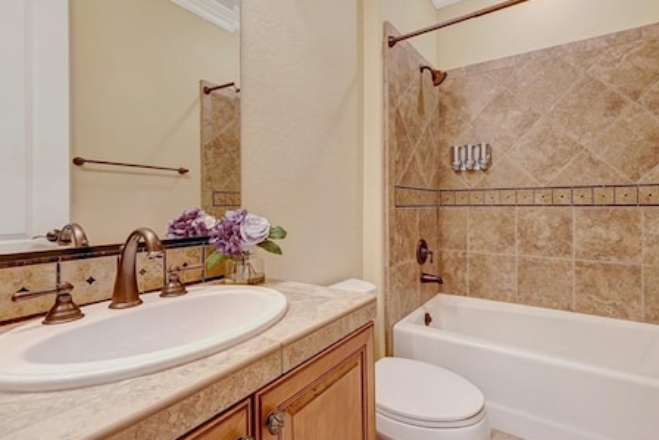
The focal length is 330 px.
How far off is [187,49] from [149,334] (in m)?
0.82

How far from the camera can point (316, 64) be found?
147 centimetres

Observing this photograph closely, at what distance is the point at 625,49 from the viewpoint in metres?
1.53

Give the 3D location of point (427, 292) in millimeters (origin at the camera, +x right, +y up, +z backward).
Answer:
(669, -467, -2127)

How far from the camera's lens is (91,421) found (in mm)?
440

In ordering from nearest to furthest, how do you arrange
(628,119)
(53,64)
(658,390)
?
(53,64) → (658,390) → (628,119)

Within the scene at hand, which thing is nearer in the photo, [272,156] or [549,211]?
[272,156]

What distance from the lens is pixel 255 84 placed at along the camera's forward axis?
125 cm

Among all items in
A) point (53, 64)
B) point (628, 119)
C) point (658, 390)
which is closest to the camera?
point (53, 64)

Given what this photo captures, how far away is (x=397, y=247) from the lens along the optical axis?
1777mm

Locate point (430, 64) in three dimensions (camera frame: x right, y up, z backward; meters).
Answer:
(0.71, 1.08, -2.14)

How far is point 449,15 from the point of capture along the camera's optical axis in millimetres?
2176

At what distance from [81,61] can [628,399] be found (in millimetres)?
2070

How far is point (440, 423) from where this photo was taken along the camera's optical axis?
1.05 m

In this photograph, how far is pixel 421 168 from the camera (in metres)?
2.02

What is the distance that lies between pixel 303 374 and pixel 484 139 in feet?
6.27

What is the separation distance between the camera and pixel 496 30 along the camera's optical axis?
6.39 feet

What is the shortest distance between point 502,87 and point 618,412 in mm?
1787

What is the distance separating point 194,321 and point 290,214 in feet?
1.83

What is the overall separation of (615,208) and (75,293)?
7.59ft

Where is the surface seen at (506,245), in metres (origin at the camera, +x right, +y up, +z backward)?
(1.16, -0.16, -1.99)

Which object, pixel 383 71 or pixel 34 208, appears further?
pixel 383 71

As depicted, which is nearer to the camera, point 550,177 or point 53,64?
point 53,64
